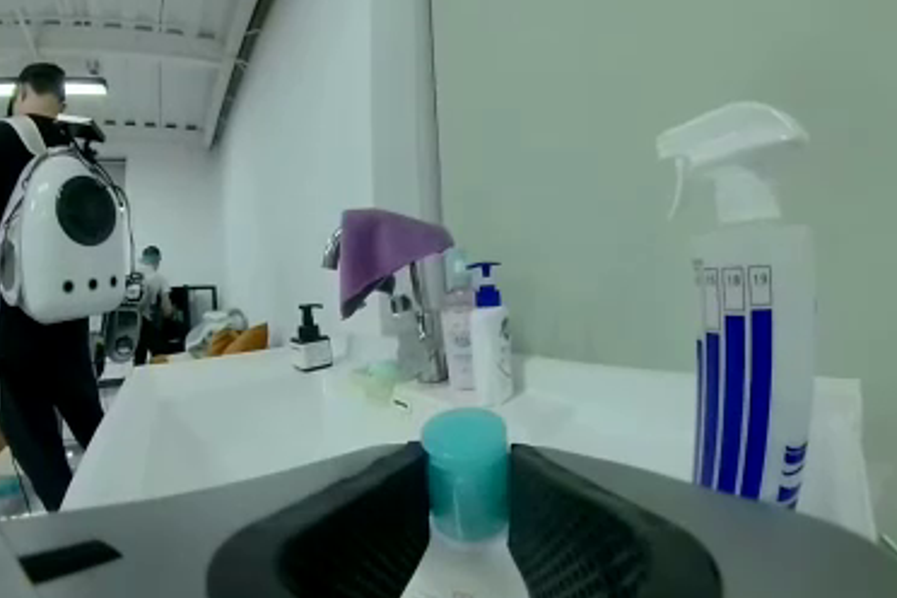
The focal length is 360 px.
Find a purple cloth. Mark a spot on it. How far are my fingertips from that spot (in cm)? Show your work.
Where the fingertips would meet: pixel (453, 440), depth ≈ 10.7 cm
Purple cloth: pixel (382, 244), depth ≈ 49.5 cm
Ahead = object depth - fingertip depth = 49.5 - 10.7 = 38.8 cm
Right of the fingertips ≈ -12.2 cm
Down from the fingertips ≈ -8.6 cm
Straight-line distance = √(ahead² + right² + down²) = √(38.8² + (-12.2)² + (-8.6)²) = 41.6 cm
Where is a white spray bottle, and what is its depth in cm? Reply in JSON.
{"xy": [753, 268], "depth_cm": 13.7}
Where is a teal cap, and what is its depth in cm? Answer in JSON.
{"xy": [464, 440], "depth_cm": 10.3}
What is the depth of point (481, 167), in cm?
80.0
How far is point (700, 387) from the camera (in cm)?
16.6
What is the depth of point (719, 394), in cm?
15.0
